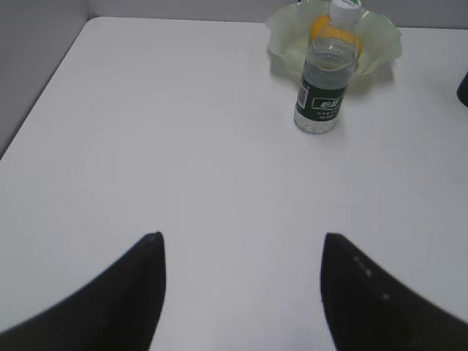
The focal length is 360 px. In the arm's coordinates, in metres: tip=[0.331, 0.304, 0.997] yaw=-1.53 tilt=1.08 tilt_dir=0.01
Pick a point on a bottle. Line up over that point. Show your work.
Bottle: at (332, 54)
Where the gripper would land: below the image
Gap right in the image ≈ 0.115 m
Gap up in the image ≈ 0.308 m
Image right, in the arm's axes = (cos(yaw), sin(yaw)) = (cos(-1.53), sin(-1.53)) = (0.041, -0.999)
Image up, in the arm's axes = (-sin(yaw), cos(yaw)) = (0.999, 0.041)
Move = gap right × image right + gap up × image up = 0.115 × (0.041, -0.999) + 0.308 × (0.999, 0.041) = (0.312, -0.102) m
Target = tip + move = (0.331, 0.304) + (0.312, -0.102) = (0.643, 0.202) m
Distance to move = √(0.312² + (-0.102)²) = 0.328 m
Lined up already (within 0.02 m)? 0.328 ≥ 0.02, so no
